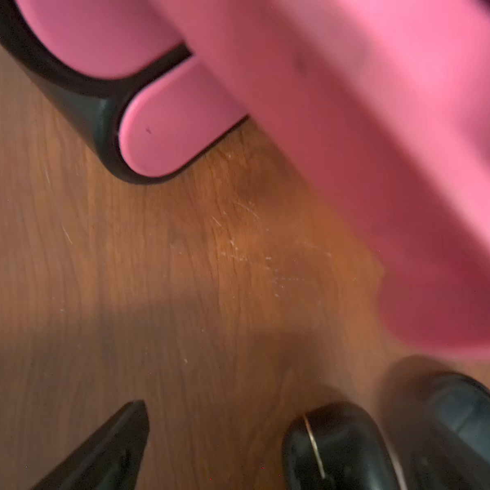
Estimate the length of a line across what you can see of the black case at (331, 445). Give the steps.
Actual size ≈ 4.6 cm
Endpoints: (281, 445), (386, 445)
Apparent size = 386 − 281 = 105 px
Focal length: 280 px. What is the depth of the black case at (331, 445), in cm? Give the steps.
Depth = focal length × actual size / apparent size = 280 × 4.6 / 105 = 12.3 cm
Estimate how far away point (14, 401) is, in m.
0.136
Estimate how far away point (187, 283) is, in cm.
15.7
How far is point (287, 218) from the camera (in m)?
0.171
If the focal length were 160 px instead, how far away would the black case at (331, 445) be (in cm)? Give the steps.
Depth = focal length × actual size / apparent size = 160 × 4.6 / 105 = 7.0 cm
